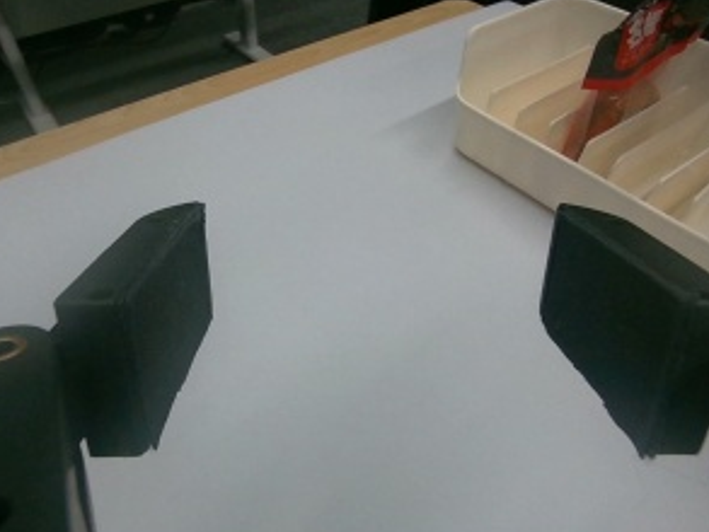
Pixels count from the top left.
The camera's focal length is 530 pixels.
- Along the viewing direction, how far away is the spot at (243, 339), in millimeters?
- Approximately 297 millimetres.
- Along the viewing direction, how far away is the cream slotted tray at (509, 155), in millimeters?
- Approximately 377 millimetres.
- Along the viewing direction, how far away is the spot at (47, 78), in millimeters?
- Approximately 1759 millimetres.
